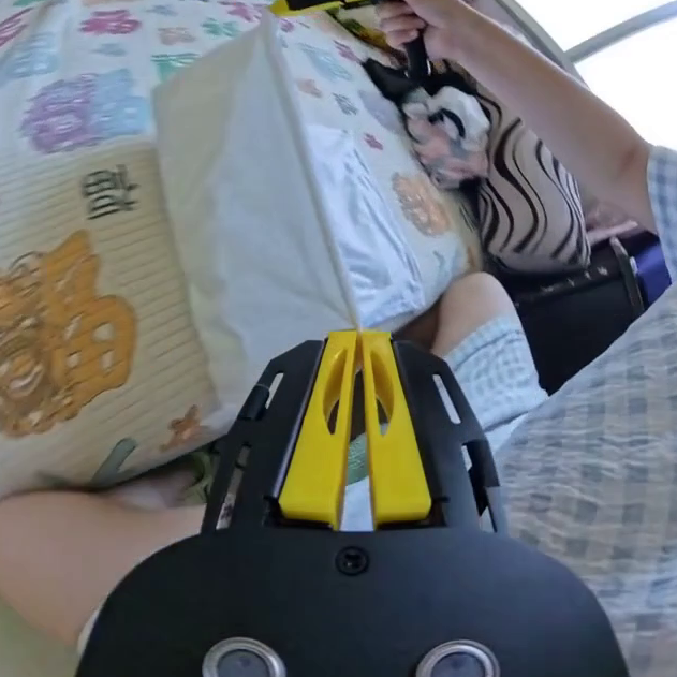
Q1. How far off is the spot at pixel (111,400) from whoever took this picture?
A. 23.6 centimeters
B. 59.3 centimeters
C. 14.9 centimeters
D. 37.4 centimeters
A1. A

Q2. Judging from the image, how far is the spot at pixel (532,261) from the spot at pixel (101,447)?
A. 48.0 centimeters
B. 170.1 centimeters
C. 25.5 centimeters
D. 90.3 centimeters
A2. D

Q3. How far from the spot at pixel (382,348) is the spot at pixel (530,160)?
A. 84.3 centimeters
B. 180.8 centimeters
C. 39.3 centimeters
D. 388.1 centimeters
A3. A

